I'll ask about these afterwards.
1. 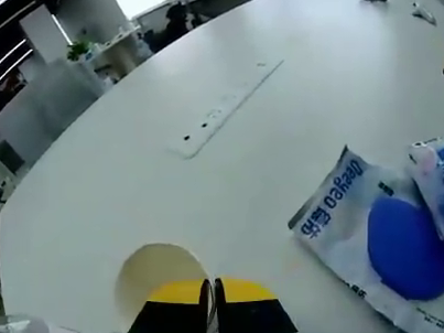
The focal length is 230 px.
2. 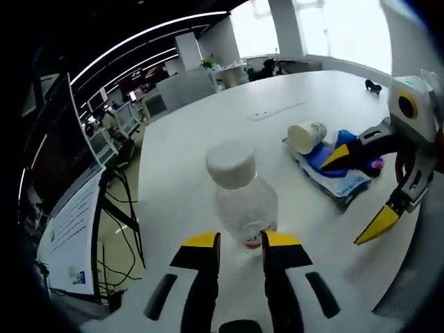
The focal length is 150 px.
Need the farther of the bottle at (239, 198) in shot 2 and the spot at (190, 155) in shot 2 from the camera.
The spot at (190, 155) in shot 2.
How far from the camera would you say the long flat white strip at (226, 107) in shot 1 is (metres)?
~0.373 metres.
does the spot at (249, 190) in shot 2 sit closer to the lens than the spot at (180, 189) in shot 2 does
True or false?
True.
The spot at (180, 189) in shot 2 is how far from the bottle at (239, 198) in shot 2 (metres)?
~0.264 metres.
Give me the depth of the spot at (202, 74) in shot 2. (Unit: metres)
~1.025 metres.
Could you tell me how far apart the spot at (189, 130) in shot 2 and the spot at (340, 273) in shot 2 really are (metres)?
~0.624 metres.
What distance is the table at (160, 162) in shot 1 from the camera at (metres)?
~0.334 metres.
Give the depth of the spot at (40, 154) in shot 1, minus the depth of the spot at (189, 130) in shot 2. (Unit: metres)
0.215 metres.
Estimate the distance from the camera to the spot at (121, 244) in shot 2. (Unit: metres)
~1.058 metres.
